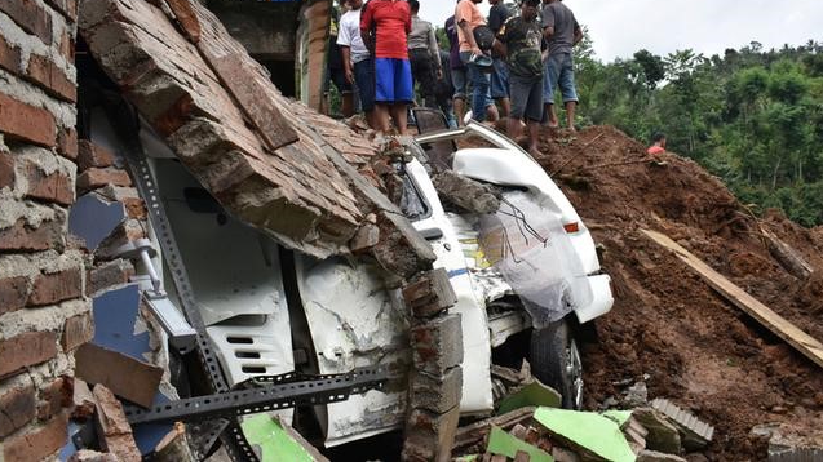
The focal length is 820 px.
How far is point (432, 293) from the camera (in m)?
4.40
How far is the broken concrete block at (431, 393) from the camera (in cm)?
432.4
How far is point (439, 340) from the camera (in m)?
4.35
